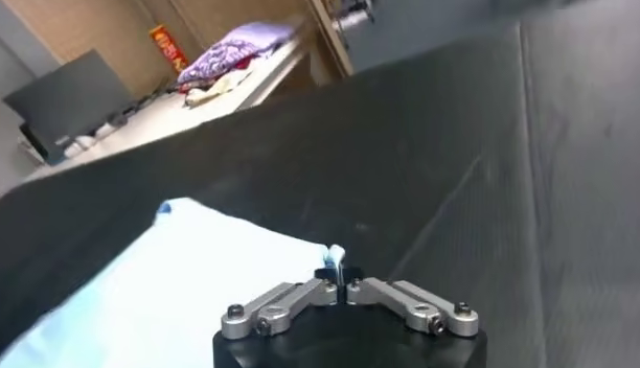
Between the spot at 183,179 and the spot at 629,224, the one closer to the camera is the spot at 629,224.
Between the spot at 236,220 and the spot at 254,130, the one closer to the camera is the spot at 236,220.
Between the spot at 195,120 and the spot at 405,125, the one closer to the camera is the spot at 405,125.
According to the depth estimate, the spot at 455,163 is 26.3 centimeters from the camera.
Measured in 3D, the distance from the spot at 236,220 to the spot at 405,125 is 19.5 centimeters.
